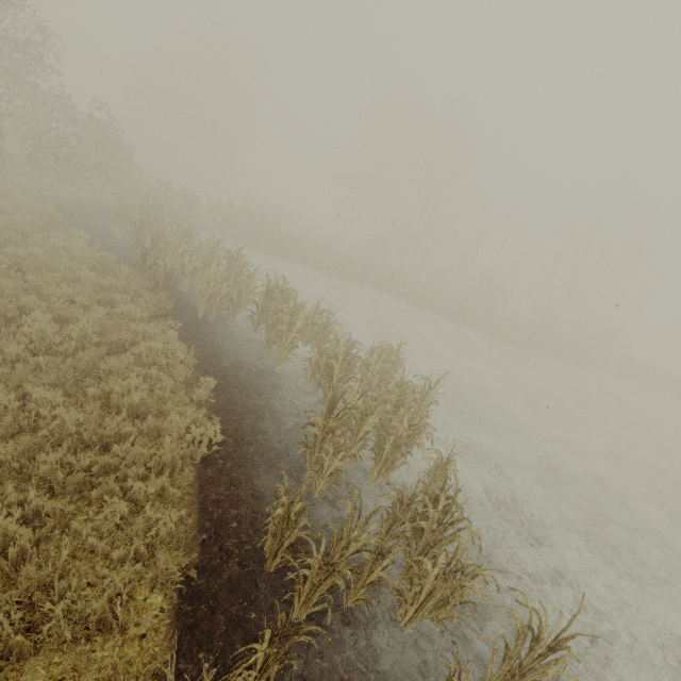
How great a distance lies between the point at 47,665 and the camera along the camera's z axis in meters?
3.25

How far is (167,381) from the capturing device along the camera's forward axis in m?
6.99

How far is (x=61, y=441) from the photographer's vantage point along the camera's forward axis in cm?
529

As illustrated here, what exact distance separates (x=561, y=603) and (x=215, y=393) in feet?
26.1

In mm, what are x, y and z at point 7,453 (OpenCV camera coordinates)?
(-4417, 1505, 4523)

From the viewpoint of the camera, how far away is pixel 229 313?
11.0 metres

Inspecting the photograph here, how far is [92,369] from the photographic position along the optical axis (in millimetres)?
6824

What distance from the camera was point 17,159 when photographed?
1894 cm

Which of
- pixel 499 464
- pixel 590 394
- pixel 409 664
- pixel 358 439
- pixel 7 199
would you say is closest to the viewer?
pixel 409 664

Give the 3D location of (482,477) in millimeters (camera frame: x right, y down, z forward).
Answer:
(3712, 3573, 8898)

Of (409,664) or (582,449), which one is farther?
(582,449)

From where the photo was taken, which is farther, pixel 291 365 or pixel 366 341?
pixel 366 341

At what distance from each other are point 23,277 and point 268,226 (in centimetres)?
1574

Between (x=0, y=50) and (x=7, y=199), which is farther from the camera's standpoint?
(x=0, y=50)

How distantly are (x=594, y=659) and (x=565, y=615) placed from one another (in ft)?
2.01

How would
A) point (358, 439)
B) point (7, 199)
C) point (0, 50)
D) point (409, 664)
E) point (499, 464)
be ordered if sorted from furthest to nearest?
point (0, 50) > point (7, 199) > point (499, 464) > point (358, 439) > point (409, 664)

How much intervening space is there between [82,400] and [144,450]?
6.66ft

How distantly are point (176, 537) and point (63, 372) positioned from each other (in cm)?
380

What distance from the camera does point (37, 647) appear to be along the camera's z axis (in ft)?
10.0
